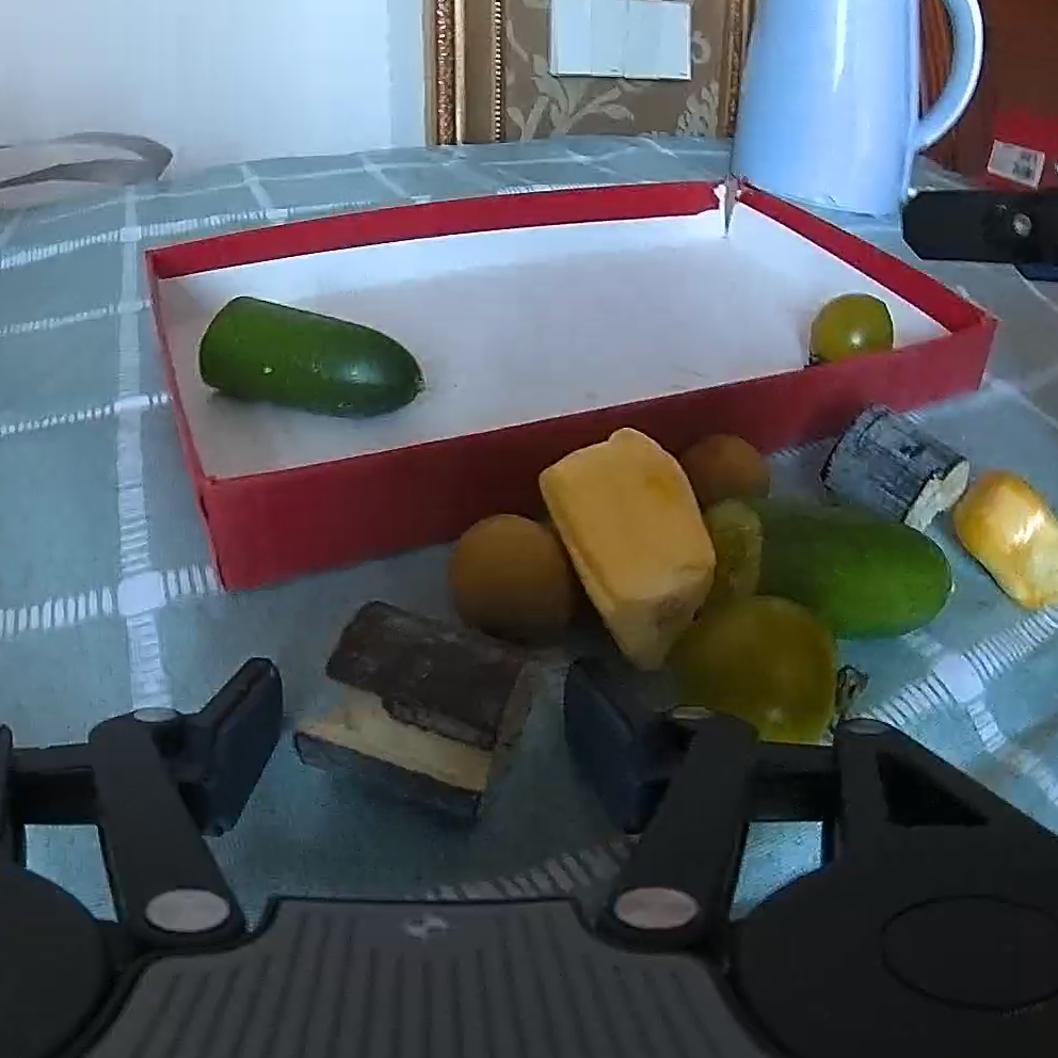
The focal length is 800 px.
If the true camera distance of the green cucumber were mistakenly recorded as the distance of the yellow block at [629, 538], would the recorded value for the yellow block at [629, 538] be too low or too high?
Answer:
too high
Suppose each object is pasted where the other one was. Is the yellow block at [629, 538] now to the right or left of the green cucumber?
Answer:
left
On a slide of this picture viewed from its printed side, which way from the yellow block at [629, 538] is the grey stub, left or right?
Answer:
right
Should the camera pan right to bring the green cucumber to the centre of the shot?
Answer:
no
